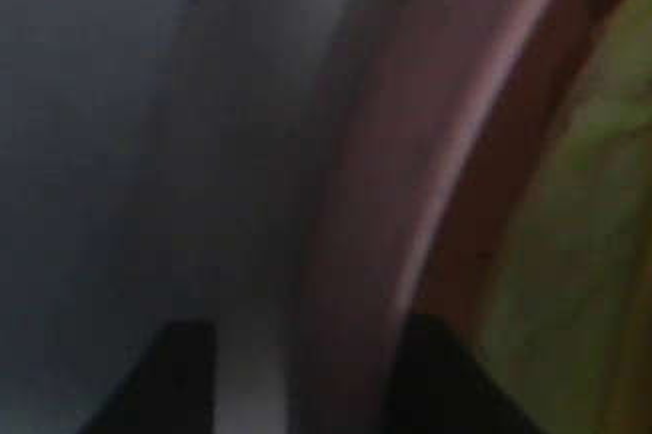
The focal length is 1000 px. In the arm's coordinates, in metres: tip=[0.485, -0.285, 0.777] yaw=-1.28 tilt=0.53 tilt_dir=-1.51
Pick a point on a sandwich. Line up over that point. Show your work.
Sandwich: pixel (621, 231)
Going straight down, the gripper lands at: (248, 330)
Gap right in the image ≈ 0.031 m
Gap up in the image ≈ 0.023 m
Image right, in the arm's axes = (cos(yaw), sin(yaw)) = (cos(-1.28), sin(-1.28)) = (0.287, -0.958)
Image up, in the arm's axes = (-sin(yaw), cos(yaw)) = (0.958, 0.287)
Move = gap right × image right + gap up × image up = 0.031 × (0.287, -0.958) + 0.023 × (0.958, 0.287) = (0.031, -0.023) m
New position = tip + move = (0.485, -0.285) + (0.031, -0.023) = (0.516, -0.308) m
Distance to move = √(0.031² + (-0.023)²) = 0.039 m
Lined up before moving (within 0.02 m)? 0.039 ≥ 0.02, so no
